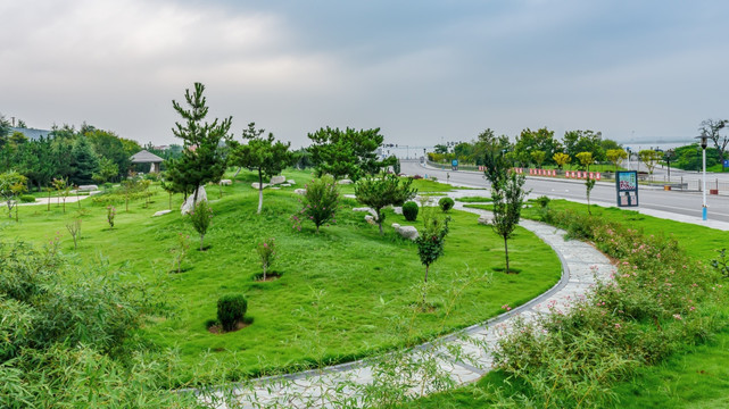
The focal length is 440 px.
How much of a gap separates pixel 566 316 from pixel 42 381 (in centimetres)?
720

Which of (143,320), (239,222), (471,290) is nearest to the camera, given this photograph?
(143,320)

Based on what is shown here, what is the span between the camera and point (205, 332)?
29.5 ft

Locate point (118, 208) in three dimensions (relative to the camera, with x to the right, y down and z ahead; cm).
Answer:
(-1675, 27, 2983)

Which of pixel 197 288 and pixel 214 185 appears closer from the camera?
pixel 197 288

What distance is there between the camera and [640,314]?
823 centimetres

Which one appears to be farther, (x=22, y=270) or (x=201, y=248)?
(x=201, y=248)

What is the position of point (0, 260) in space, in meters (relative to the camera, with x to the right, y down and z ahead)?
(-3.76, 0.58, 4.52)

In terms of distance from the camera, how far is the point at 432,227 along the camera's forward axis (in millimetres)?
11352

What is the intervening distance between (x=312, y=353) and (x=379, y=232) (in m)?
11.8

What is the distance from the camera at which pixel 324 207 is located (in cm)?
1695

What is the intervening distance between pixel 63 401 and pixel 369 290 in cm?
880

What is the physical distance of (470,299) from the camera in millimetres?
10523

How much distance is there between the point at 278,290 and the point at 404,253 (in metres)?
5.29

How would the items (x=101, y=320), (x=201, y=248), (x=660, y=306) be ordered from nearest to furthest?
(x=101, y=320) < (x=660, y=306) < (x=201, y=248)

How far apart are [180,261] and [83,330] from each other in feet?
32.0

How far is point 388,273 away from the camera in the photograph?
12766 mm

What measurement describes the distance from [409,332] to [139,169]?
2658 inches

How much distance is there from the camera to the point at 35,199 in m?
35.4

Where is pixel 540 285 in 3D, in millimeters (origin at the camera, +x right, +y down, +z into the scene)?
(4733, 2183, 11742)

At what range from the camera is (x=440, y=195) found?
36.8 meters

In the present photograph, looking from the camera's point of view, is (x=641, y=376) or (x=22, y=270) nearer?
(x=22, y=270)

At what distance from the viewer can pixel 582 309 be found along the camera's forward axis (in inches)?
292
